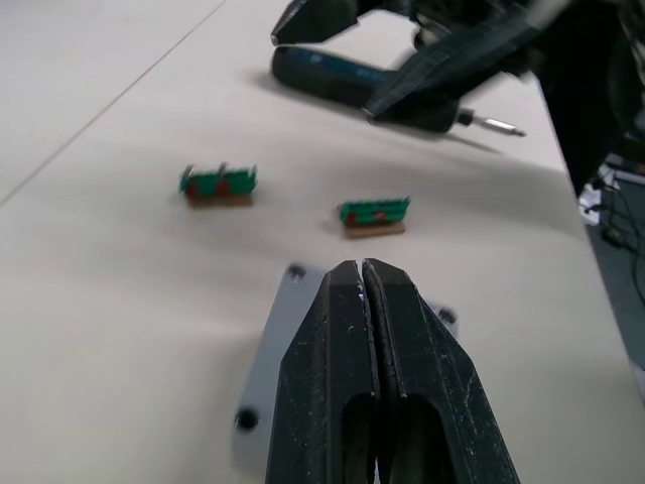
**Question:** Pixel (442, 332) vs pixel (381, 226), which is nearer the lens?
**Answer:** pixel (442, 332)

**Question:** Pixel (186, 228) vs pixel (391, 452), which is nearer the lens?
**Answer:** pixel (391, 452)

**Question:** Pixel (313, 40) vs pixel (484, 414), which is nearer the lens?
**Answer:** pixel (484, 414)

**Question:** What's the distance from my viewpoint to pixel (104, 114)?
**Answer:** 0.300 m

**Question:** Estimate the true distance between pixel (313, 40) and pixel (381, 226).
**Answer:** 0.122 m

